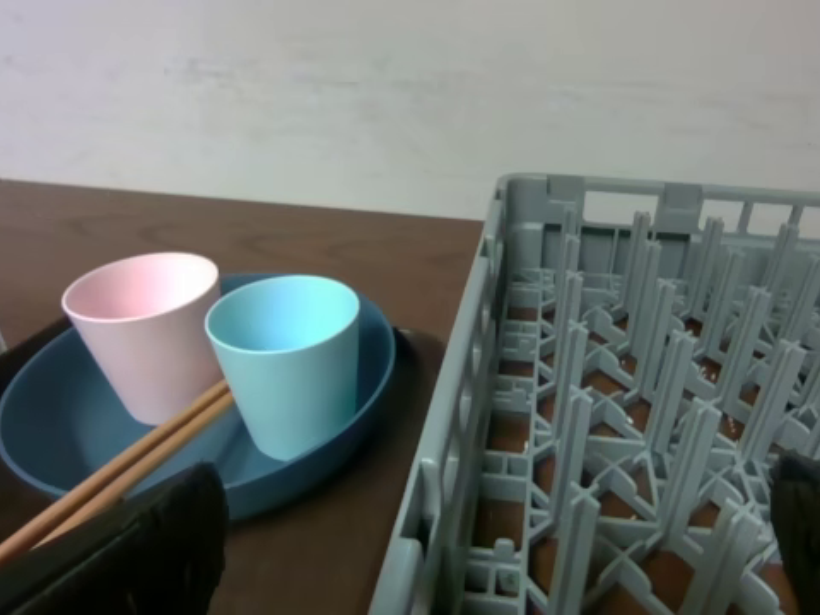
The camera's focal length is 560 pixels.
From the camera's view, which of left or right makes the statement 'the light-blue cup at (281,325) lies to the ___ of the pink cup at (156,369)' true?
right
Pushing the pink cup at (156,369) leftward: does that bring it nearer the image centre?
no
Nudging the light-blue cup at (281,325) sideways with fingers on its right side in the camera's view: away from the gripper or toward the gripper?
away from the gripper
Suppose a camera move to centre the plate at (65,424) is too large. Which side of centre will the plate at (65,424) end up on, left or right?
right
